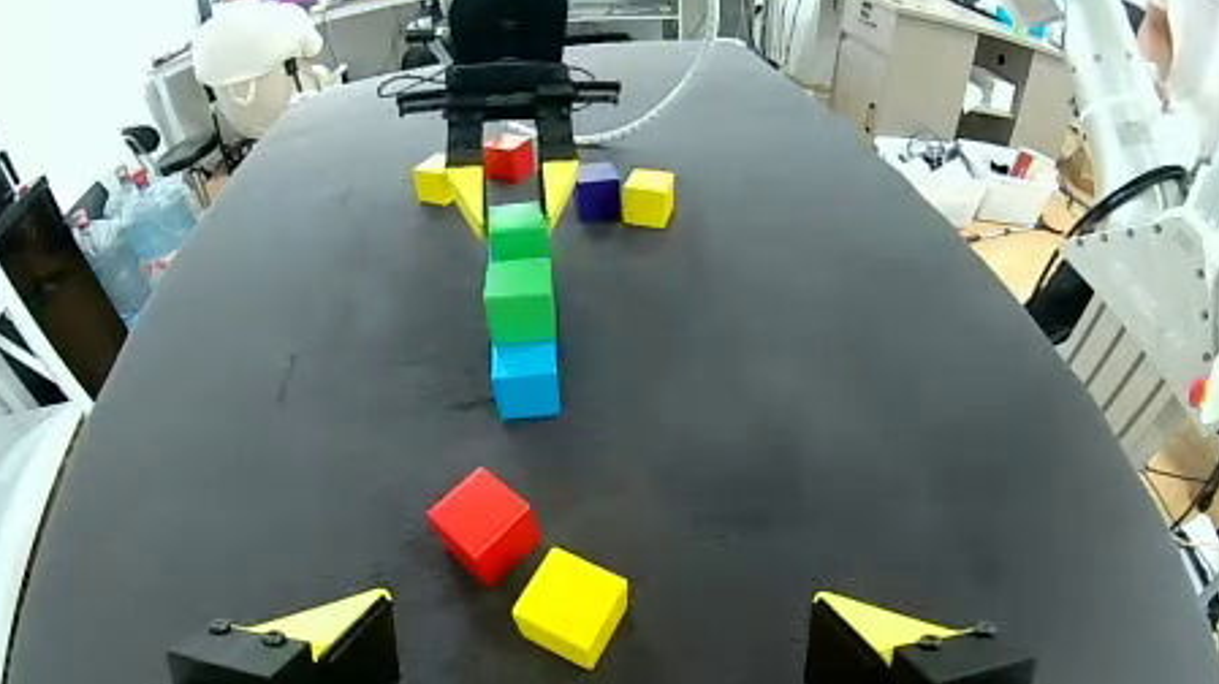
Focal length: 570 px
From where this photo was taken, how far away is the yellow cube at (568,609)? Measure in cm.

Maybe 19.1 cm.

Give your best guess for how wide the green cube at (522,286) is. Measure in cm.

About 3.1 cm across.

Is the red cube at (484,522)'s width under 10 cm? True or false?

True

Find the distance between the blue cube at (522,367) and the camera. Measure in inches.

Its depth is about 10.4 in.

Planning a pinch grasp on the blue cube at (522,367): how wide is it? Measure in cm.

3.1 cm wide.

